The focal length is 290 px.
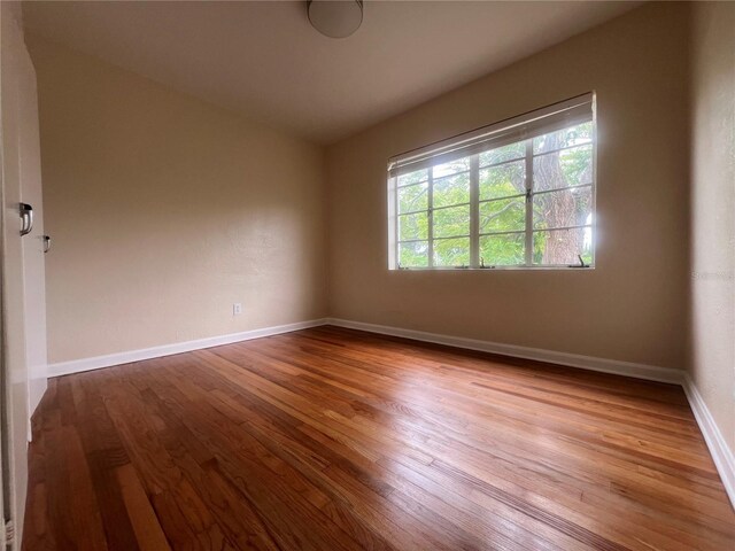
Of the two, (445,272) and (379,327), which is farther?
(379,327)

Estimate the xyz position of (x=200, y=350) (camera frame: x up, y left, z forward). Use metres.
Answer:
(-0.73, 1.61, 2.76)

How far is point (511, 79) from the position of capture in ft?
7.80

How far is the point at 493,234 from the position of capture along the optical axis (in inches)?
101

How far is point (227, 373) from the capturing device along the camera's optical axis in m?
2.13

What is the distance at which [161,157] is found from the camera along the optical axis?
2.61m

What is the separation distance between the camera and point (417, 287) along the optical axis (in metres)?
3.09

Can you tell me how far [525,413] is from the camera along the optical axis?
4.85 feet

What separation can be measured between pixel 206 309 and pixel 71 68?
2152mm

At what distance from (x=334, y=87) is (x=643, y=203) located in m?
2.60

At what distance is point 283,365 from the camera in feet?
7.52

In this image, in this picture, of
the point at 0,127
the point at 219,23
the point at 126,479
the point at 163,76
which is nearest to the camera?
the point at 0,127

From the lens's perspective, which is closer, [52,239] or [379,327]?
[52,239]

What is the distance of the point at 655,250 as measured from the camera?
72.4 inches

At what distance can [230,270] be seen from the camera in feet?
10.1

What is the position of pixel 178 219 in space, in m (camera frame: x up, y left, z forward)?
(0.53, 1.79, 2.71)

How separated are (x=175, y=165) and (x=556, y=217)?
132 inches

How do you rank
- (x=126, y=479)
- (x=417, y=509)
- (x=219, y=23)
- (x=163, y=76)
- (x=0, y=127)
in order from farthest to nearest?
(x=163, y=76), (x=219, y=23), (x=126, y=479), (x=417, y=509), (x=0, y=127)

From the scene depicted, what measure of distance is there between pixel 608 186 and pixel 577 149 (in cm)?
37

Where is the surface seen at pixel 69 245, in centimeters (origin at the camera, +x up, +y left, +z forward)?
(23, 227, 218)

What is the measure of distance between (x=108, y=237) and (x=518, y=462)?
3.16 m

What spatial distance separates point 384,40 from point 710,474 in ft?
9.49

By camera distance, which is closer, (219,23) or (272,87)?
(219,23)
